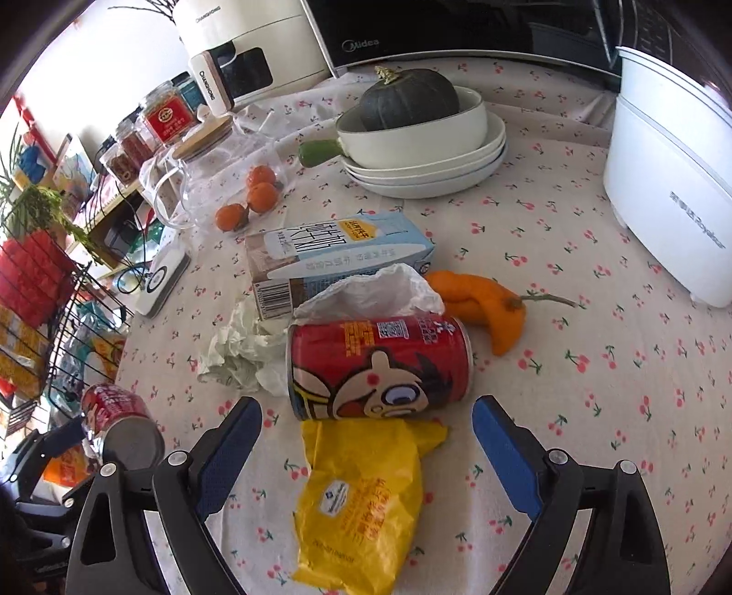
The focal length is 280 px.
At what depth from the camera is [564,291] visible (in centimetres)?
16.1

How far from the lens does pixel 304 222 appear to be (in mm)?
265

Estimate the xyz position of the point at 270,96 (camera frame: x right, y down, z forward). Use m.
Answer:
(-0.144, -0.335, 0.300)

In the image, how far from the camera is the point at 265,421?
176 millimetres

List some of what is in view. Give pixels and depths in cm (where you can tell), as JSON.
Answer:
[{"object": "white electric pot", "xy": [673, 183]}, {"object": "yellow wrapper", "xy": [362, 504], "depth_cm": 13.0}, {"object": "thin white plastic scrap", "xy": [380, 293], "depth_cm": 14.6}, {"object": "milk carton", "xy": [339, 256], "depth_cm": 15.5}, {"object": "orange pepper", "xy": [485, 307], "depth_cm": 14.2}, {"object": "dark green squash", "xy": [407, 99], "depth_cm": 18.1}]

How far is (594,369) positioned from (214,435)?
0.650 feet

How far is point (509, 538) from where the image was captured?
0.323 feet

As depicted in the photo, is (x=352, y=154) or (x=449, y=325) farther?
(x=352, y=154)

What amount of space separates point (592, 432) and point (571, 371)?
40 mm

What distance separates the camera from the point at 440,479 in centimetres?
13.2

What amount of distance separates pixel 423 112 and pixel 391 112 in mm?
27

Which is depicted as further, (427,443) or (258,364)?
(258,364)

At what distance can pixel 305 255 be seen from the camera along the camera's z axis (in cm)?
15.1

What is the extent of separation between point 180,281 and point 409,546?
0.344 m

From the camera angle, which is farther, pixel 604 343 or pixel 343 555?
pixel 604 343

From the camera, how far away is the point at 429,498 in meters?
0.129

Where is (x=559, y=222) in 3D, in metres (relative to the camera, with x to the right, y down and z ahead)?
(0.165, -0.086, 0.191)

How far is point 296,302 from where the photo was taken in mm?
157
